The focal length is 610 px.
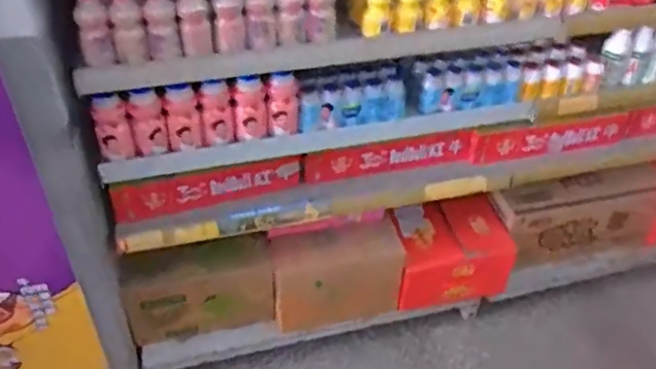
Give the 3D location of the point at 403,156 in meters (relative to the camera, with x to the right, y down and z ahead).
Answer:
(0.171, -0.065, 1.391)

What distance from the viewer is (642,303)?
5.797 ft

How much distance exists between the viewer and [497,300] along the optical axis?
1723 mm

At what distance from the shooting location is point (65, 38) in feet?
3.013

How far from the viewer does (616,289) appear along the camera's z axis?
1800 millimetres

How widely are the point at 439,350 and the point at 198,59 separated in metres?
1.058

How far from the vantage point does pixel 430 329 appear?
1.684 metres

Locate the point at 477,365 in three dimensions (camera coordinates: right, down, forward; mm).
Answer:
(394, 478, 1652)

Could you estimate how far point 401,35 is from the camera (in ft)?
3.603

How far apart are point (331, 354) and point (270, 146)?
0.701 metres

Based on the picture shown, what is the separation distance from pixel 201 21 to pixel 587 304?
1.352 metres

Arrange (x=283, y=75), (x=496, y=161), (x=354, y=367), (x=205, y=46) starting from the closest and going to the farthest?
(x=205, y=46) < (x=283, y=75) < (x=496, y=161) < (x=354, y=367)

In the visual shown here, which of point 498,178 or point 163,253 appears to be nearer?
point 163,253

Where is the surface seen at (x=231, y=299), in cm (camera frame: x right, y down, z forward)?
(-22.8, 27.1, 145.2)

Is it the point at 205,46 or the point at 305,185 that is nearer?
the point at 205,46

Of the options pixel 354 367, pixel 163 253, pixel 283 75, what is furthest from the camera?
pixel 354 367

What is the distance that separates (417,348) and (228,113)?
895 mm

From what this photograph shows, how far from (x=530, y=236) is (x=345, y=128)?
2.261 ft

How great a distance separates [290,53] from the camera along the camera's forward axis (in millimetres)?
1061

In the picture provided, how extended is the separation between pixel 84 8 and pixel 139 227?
0.478 meters

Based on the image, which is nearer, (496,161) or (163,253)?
(163,253)

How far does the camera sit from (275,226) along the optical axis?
133.6 cm

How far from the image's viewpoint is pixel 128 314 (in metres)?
1.372
